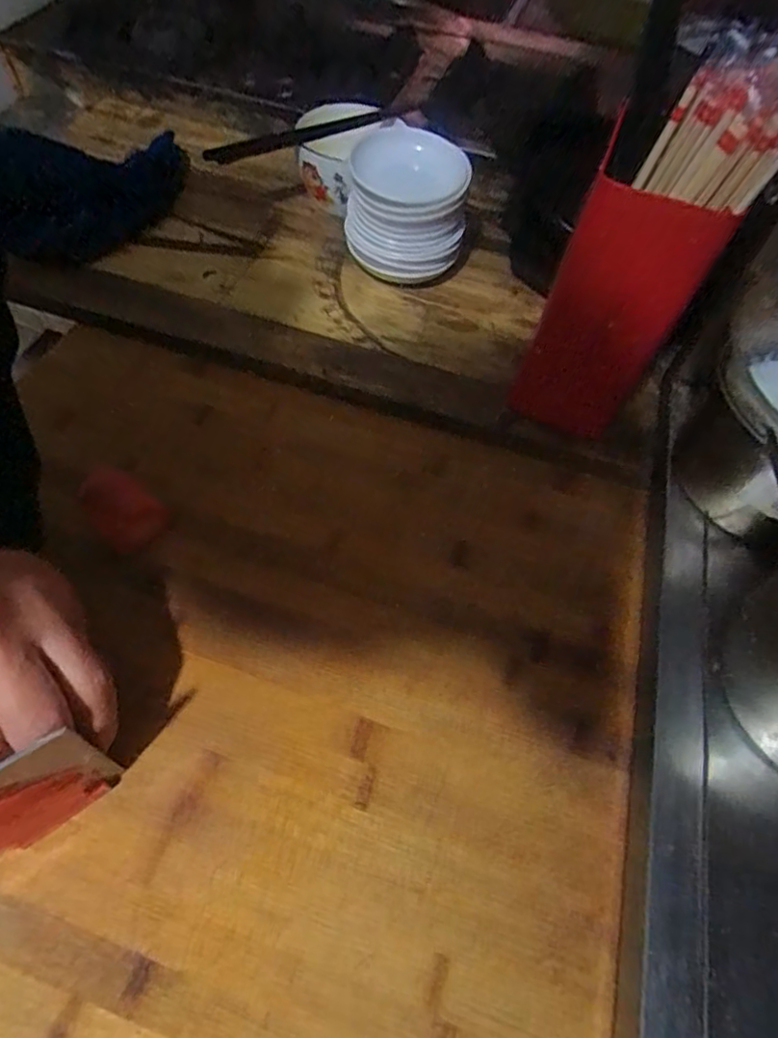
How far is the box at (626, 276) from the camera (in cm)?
36.2
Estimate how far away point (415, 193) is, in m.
0.431
